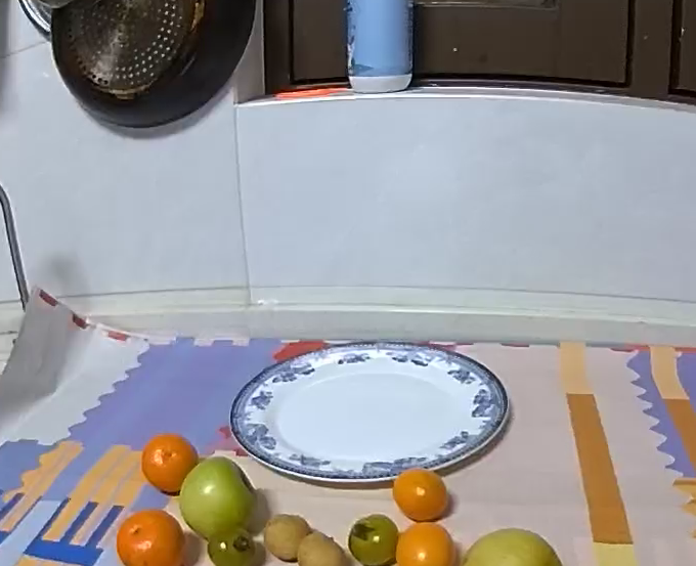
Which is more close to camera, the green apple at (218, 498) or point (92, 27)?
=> green apple at (218, 498)
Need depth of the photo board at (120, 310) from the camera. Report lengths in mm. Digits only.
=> Not in this picture.
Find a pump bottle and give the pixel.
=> (380, 12)
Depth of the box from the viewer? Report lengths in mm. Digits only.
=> Not in frame.
